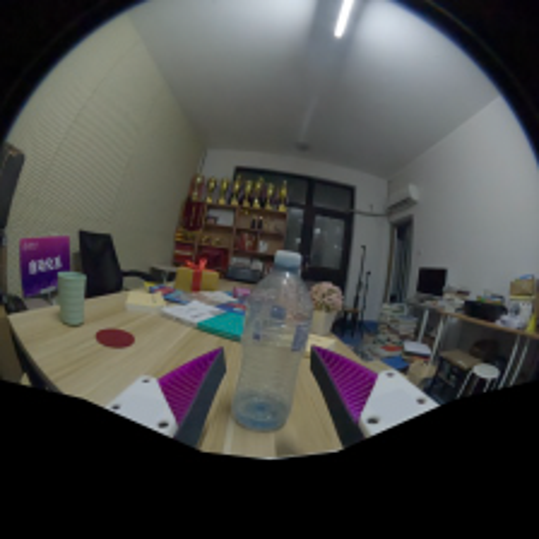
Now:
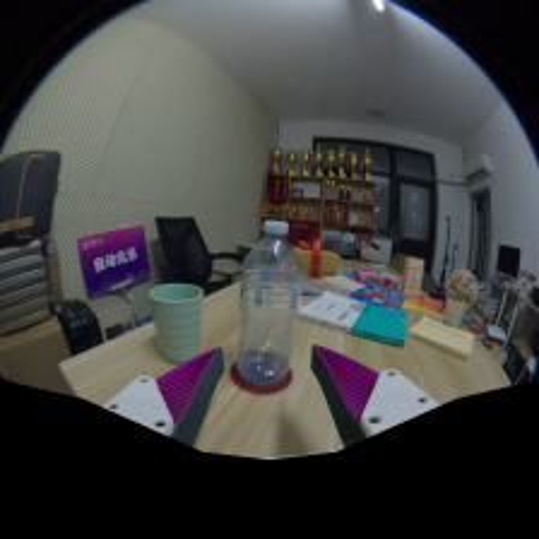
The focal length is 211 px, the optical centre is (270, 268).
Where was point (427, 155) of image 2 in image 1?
[347, 188]
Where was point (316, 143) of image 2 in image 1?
[237, 172]
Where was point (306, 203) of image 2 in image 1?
[219, 230]
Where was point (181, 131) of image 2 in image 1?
[115, 149]
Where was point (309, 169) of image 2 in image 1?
[226, 198]
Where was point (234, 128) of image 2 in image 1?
[162, 151]
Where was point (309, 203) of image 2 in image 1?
[222, 230]
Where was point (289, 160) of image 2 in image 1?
[209, 187]
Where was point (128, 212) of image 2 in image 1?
[59, 222]
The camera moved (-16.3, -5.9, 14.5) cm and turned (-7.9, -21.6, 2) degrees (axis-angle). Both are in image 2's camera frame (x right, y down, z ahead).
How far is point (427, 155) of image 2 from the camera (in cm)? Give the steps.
In image 1: (347, 188)
Lens distortion: too large to triangulate
Depth by eye ≈ 253.1 cm
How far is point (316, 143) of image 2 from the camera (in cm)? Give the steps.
In image 1: (237, 172)
Lens distortion: too large to triangulate
Depth by eye ≈ 319.5 cm
